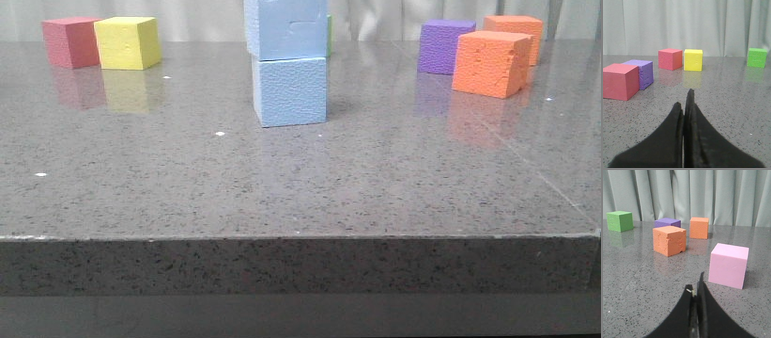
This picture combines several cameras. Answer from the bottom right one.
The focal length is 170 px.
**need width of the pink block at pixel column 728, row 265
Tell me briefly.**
The real width of the pink block at pixel column 728, row 265 is roughly 6.2 cm.

